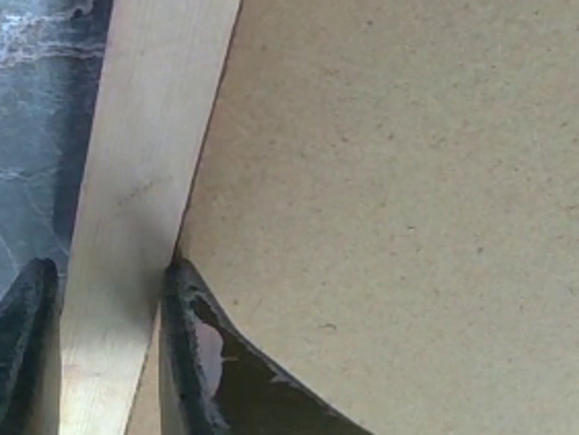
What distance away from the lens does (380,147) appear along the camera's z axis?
0.460ft

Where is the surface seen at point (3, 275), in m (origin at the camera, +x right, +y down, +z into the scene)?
(-0.053, 0.011, 0.161)

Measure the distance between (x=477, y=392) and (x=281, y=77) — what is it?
0.081m

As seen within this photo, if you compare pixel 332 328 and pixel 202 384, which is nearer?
pixel 202 384

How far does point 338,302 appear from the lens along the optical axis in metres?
0.161

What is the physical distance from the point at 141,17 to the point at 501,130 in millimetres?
58

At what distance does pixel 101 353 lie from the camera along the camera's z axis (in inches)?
4.28

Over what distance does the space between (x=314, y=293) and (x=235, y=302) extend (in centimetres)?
1.4

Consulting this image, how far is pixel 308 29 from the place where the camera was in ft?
0.413

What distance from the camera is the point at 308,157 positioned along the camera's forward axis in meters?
0.141

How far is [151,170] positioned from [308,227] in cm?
3.2

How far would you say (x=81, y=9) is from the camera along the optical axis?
5.02 inches

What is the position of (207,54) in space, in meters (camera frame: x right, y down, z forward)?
(-0.011, -0.022, 0.119)

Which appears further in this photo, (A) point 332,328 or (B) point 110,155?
(A) point 332,328

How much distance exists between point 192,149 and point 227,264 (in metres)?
0.031

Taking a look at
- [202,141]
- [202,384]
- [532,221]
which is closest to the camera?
[202,384]

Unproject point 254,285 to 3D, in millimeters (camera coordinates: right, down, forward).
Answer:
(-7, 12, 157)

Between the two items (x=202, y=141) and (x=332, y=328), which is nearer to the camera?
(x=202, y=141)

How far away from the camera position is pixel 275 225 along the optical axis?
14.9 centimetres

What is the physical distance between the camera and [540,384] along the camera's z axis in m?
0.180

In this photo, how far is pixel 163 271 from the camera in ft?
0.461

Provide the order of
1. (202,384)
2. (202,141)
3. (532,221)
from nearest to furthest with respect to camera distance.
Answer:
(202,384) < (202,141) < (532,221)
